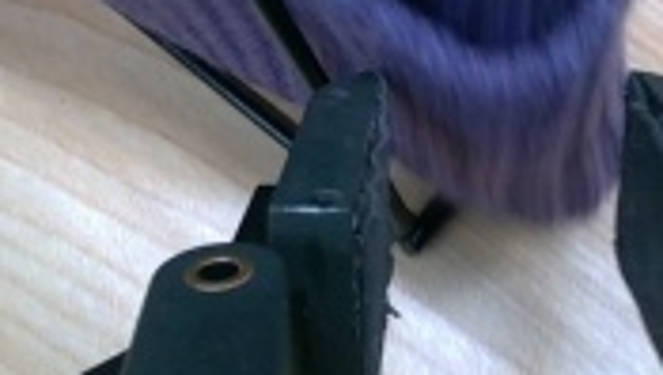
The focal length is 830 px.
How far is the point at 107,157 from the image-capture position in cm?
15.9

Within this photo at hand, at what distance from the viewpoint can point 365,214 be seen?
79 mm

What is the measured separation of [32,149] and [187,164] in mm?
29

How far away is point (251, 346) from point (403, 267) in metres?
0.087

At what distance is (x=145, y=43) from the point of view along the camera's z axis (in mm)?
165

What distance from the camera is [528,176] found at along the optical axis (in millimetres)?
104

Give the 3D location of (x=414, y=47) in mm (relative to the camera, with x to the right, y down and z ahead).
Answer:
(10, -17, 100)

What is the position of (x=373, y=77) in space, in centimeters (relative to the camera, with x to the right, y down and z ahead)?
(0.5, -1.2, 9.2)

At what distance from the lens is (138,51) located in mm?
165

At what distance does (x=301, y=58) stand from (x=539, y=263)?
0.072 metres

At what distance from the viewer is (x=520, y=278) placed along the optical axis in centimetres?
14.5

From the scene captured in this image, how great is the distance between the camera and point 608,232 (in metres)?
0.146

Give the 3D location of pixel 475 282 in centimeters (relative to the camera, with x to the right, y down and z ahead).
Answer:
(2.6, 1.6, 14.6)

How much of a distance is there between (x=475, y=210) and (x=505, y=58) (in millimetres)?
52

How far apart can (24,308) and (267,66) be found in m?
0.059

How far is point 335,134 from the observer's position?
0.273ft

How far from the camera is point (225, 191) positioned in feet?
0.507

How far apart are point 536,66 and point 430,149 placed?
2.1 cm
